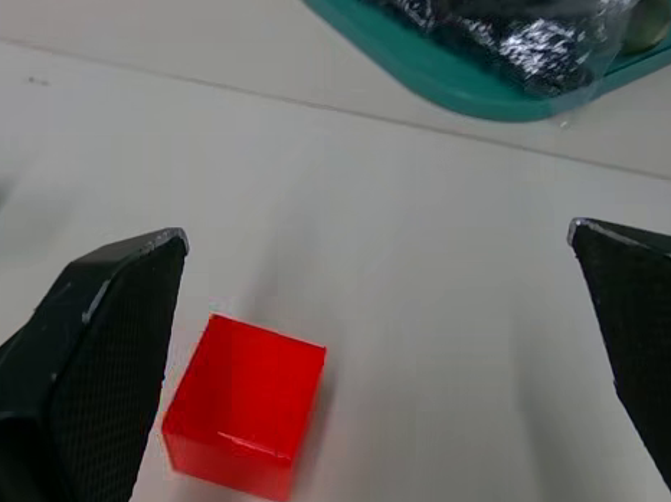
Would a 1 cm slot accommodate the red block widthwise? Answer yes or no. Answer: No
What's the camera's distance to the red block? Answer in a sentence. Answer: Looking through the camera, the red block is about 12 cm away.
